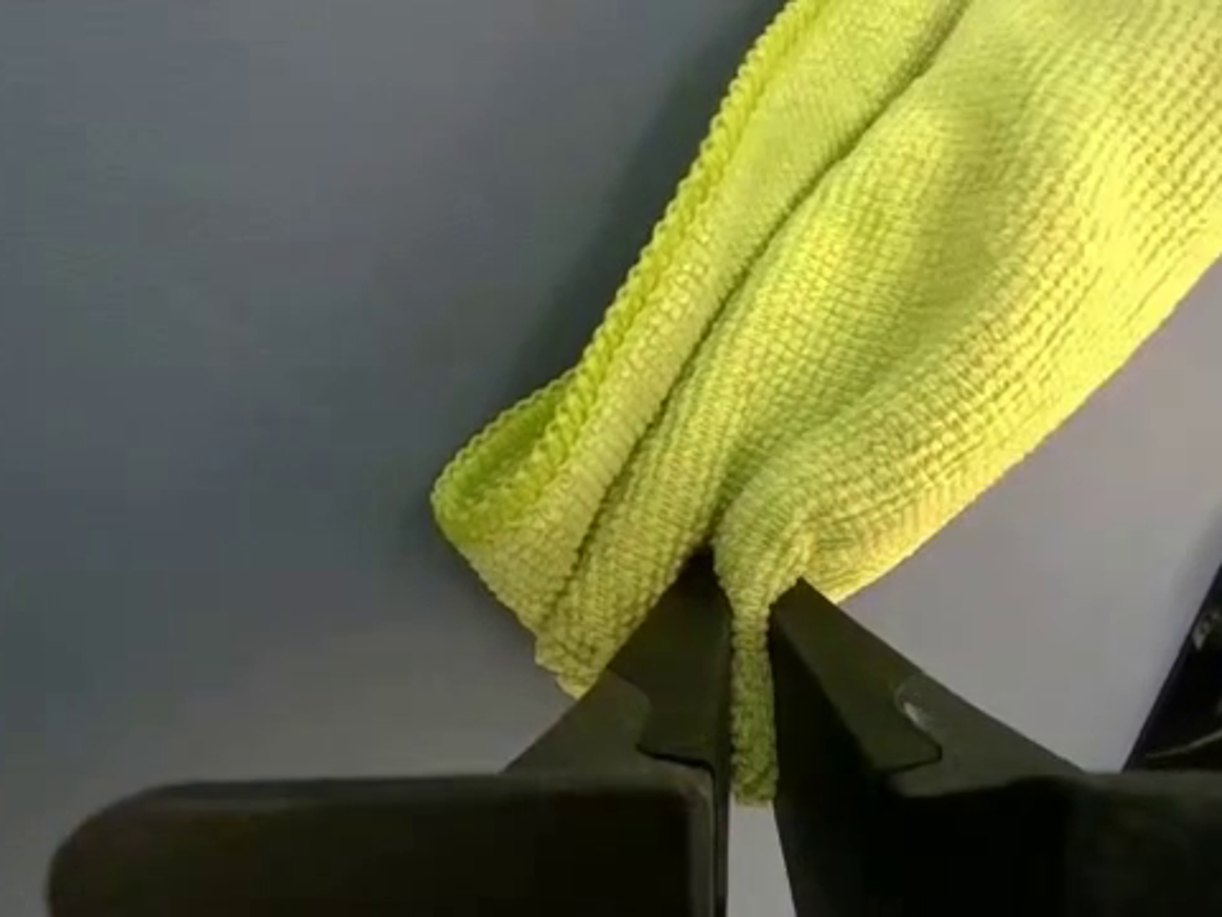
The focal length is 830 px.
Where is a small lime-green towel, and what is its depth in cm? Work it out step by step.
Location: (989, 166)
Opposite edges: (720, 112), (1072, 410)
Size in pixels = √((1072 − 720)² + (410 − 112)²) = 461 px
Physical size ≈ 5.8 cm
Distance = focal length × physical size ÷ size in pixels = 830 × 5.8 ÷ 461 = 10.4 cm
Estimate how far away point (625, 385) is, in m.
0.099
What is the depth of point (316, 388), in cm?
8.1
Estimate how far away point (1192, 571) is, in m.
0.345
